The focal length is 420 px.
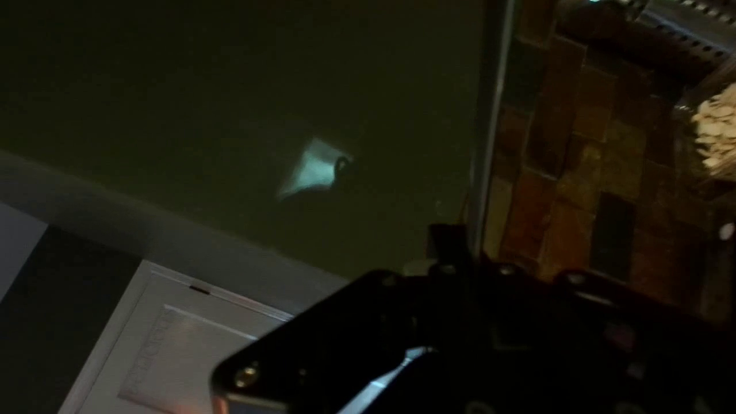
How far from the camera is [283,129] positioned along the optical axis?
456mm

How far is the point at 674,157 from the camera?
51.8cm

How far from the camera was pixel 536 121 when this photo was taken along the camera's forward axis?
504mm

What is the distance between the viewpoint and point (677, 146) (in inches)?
20.48

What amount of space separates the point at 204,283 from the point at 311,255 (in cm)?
159.2

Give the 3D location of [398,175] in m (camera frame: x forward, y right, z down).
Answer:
(0.460, 0.030, -0.037)

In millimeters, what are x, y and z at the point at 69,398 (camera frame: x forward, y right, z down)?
(1631, -1164, 734)

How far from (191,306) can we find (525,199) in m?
1.692

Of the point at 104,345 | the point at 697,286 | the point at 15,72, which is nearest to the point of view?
the point at 15,72

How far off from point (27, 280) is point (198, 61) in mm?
1786

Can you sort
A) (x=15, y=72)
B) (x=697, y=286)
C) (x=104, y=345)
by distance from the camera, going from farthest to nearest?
1. (x=104, y=345)
2. (x=697, y=286)
3. (x=15, y=72)

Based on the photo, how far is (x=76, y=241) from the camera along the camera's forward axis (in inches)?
69.52

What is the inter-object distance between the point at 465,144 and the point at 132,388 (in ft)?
5.896

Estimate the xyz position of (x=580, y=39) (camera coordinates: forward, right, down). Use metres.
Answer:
(0.543, 0.269, -0.218)

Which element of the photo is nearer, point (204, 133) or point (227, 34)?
point (204, 133)

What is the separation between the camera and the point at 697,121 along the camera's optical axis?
1.666 ft

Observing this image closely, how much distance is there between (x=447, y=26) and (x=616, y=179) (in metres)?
0.276

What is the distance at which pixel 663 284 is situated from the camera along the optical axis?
463 millimetres

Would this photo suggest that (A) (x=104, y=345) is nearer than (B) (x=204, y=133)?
No

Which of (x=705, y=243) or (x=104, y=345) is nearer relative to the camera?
(x=705, y=243)

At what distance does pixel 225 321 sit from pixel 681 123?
5.724 ft

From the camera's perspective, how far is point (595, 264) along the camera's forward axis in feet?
1.496

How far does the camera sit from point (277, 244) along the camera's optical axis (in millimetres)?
420
